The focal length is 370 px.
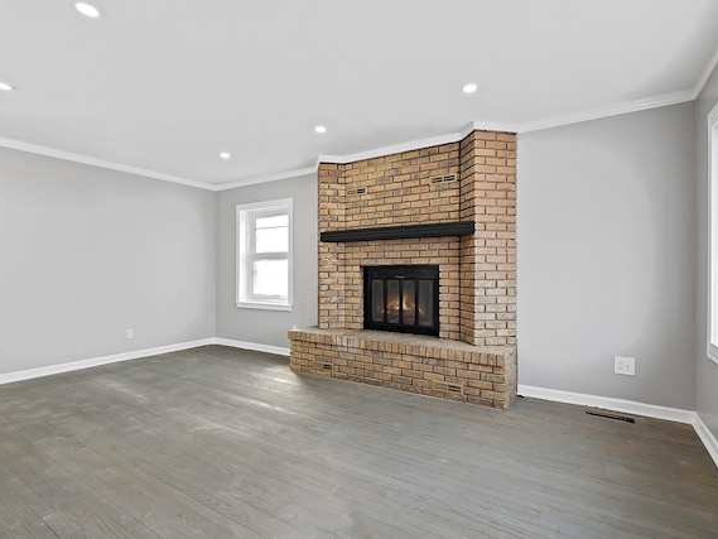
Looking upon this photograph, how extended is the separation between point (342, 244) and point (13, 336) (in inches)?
142

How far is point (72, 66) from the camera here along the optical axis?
8.06 feet

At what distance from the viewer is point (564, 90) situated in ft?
9.25

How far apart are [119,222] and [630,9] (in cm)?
531

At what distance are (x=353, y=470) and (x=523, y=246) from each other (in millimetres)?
2453

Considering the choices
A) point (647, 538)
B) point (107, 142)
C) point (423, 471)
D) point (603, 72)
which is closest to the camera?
point (647, 538)

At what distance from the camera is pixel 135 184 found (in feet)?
16.1

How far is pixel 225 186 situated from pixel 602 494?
5.63m

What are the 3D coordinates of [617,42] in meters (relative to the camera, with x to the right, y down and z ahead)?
(1.54, -1.36, 2.23)

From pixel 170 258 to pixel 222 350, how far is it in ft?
4.94

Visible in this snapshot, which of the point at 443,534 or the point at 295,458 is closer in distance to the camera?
the point at 443,534

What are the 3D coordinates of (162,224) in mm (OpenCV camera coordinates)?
(-2745, -633, 5191)

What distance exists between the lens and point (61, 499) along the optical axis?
6.18 ft

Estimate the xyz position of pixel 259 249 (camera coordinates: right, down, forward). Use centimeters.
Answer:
(-151, -30, 562)

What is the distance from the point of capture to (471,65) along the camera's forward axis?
8.15 ft

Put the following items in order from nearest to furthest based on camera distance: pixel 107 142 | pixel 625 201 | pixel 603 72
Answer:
1. pixel 603 72
2. pixel 625 201
3. pixel 107 142

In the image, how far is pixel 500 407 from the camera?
122 inches

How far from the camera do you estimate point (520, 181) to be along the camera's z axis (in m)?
3.48

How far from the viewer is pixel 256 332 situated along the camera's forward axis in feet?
17.7

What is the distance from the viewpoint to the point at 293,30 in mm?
2115

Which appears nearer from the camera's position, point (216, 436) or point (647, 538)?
point (647, 538)

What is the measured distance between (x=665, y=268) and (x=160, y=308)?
5651 millimetres

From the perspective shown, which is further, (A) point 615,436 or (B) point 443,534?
(A) point 615,436
